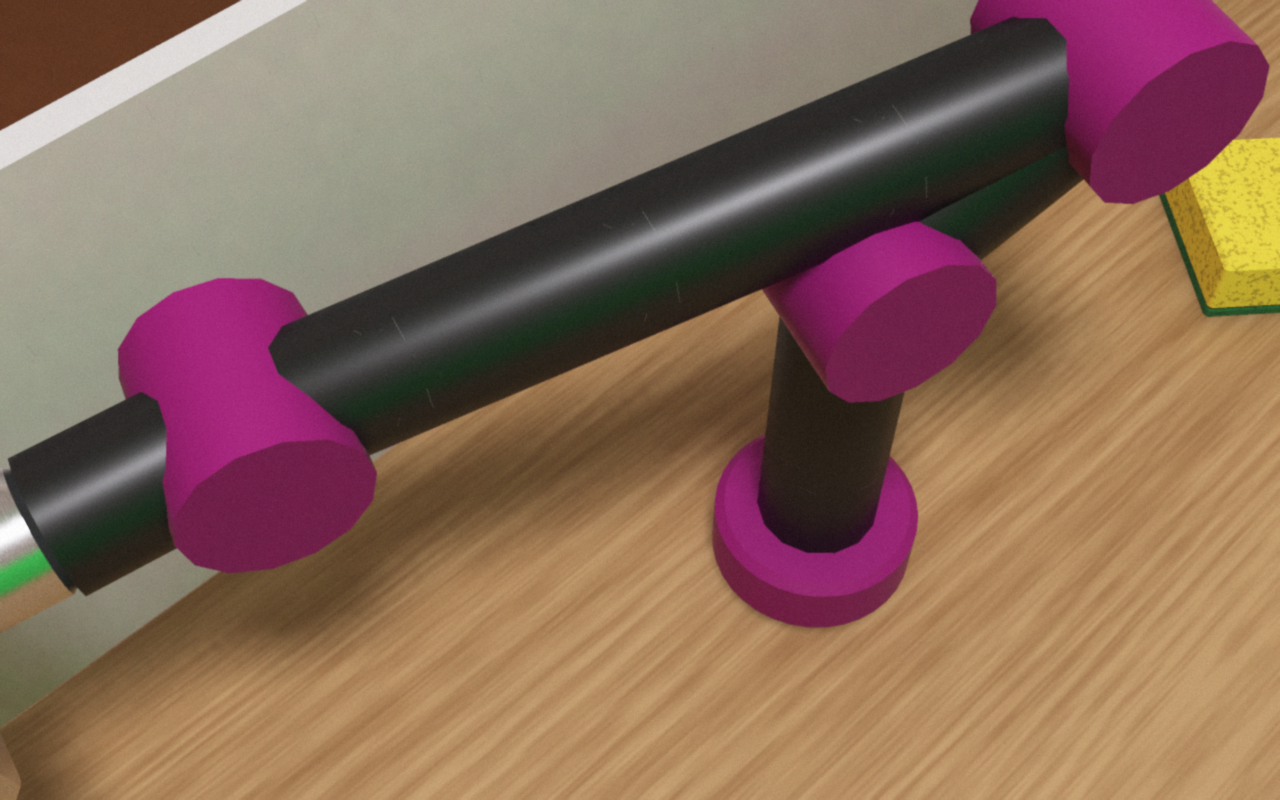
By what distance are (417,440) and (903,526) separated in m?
0.231

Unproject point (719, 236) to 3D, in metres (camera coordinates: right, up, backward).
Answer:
(0.025, 0.052, -0.505)

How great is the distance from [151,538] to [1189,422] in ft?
1.599

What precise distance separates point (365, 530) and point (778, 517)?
0.190 m

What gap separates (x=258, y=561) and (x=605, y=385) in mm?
269

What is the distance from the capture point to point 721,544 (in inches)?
26.90

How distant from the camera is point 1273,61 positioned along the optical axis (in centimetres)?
90.5

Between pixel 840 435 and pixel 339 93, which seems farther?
pixel 339 93

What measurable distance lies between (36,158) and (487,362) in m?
0.269

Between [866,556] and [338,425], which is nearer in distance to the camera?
[338,425]

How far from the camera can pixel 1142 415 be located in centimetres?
75.6

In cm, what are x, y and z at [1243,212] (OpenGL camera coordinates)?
(29.9, 9.3, -78.3)

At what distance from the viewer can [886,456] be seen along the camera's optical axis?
63.1 cm

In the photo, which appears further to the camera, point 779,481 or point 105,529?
point 779,481

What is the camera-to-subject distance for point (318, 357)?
505mm

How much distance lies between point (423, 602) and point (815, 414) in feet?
0.680

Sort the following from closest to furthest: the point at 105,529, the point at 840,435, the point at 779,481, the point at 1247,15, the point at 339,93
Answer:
the point at 105,529
the point at 840,435
the point at 779,481
the point at 339,93
the point at 1247,15

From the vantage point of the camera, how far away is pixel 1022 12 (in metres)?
0.519

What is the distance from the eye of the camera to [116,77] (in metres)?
0.683

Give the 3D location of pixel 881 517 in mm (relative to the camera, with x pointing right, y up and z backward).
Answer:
(104, -51, -680)

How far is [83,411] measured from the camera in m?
0.773

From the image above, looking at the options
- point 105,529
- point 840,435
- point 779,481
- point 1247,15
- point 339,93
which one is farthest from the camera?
point 1247,15

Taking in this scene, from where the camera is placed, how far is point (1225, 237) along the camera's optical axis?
773 millimetres
